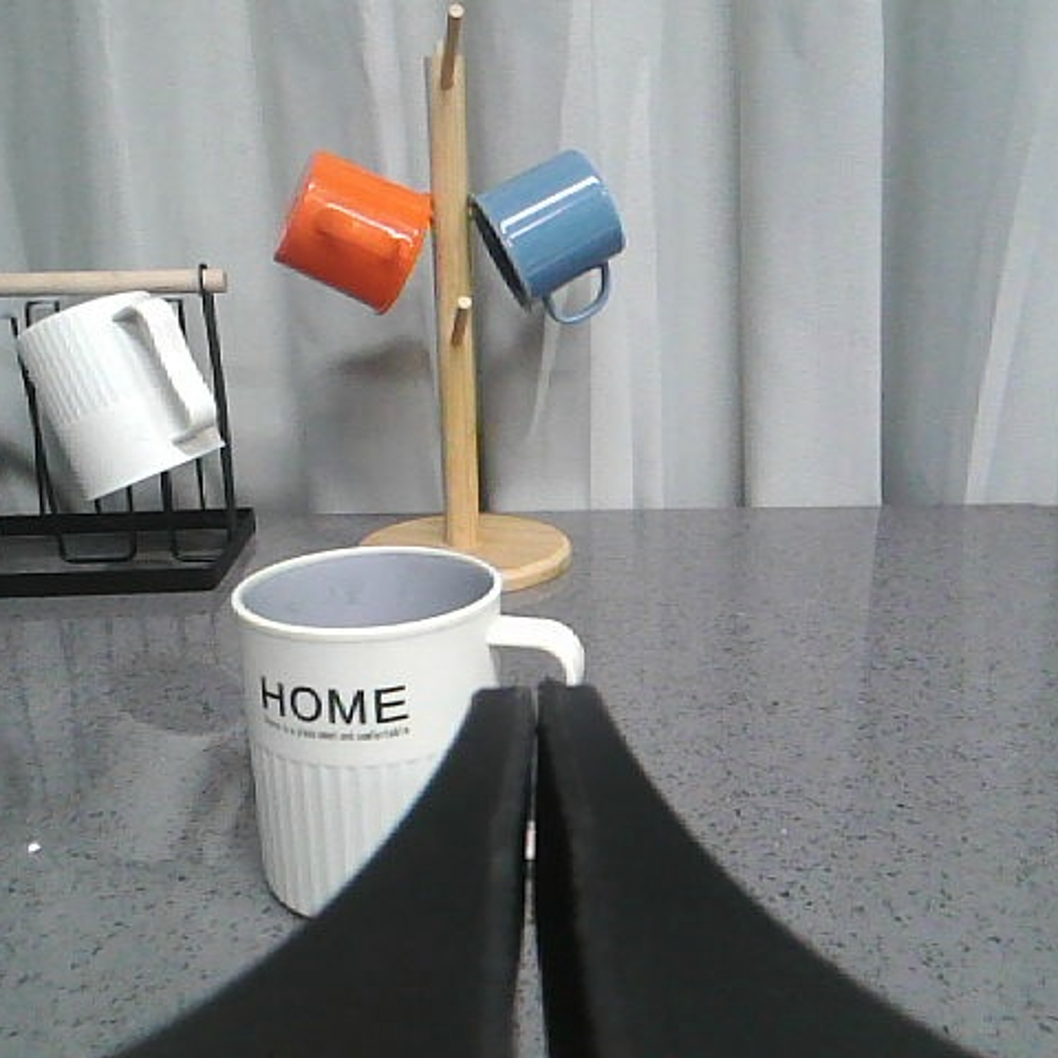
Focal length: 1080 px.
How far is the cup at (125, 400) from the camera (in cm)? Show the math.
Real size ≈ 9.8 cm
Edge pixels: (82, 303), (157, 473)
Apparent size = √((157 - 82)² + (473 - 303)²) = 186 px
Depth = focal length × real size / apparent size = 1080 × 9.8 / 186 = 56.9 cm
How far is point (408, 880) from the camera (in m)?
0.077
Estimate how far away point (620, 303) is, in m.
0.716
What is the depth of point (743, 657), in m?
0.509
